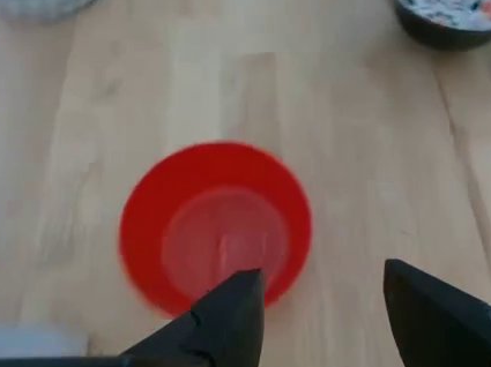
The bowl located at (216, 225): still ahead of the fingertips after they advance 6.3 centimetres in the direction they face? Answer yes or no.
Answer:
yes
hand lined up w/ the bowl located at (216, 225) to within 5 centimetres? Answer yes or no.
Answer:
no
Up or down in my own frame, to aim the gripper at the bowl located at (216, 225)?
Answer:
down
